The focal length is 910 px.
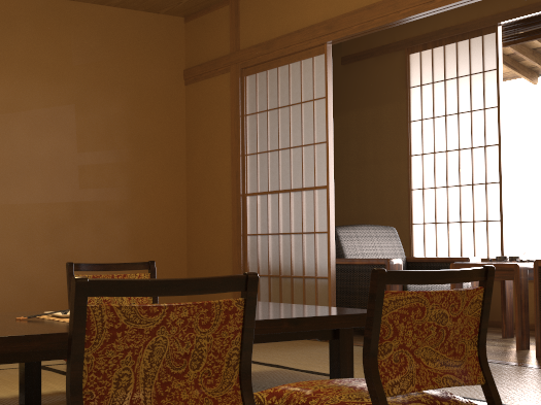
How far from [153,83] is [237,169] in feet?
3.62

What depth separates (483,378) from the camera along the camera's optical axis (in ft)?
9.22

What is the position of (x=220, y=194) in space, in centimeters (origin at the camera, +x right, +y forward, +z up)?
(-39, 698, 6)

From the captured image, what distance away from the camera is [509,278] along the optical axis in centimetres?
545

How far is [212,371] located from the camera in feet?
7.39

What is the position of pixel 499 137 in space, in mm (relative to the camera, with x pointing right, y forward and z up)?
(1716, 6947, 488)

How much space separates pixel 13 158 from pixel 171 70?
5.01 feet

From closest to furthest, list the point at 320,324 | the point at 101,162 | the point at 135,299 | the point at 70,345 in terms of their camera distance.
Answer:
the point at 70,345
the point at 320,324
the point at 135,299
the point at 101,162

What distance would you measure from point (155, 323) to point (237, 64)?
15.9ft

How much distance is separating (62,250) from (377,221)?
9.20ft

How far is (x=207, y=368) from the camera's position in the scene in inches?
88.2

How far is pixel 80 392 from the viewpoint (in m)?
2.08

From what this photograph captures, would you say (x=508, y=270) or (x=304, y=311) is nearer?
(x=304, y=311)

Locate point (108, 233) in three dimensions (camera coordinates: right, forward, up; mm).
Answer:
(-1244, 6976, -238)

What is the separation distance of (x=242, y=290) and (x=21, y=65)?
4855 millimetres

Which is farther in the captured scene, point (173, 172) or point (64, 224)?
point (173, 172)

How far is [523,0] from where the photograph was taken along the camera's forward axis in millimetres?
6769

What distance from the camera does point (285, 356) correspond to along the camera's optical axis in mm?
5119

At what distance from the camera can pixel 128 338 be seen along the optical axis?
2121mm

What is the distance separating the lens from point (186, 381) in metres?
2.20

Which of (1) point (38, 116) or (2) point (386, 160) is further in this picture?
(2) point (386, 160)

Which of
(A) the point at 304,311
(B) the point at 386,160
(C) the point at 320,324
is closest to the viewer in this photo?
(C) the point at 320,324

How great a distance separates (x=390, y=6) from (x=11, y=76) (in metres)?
2.84
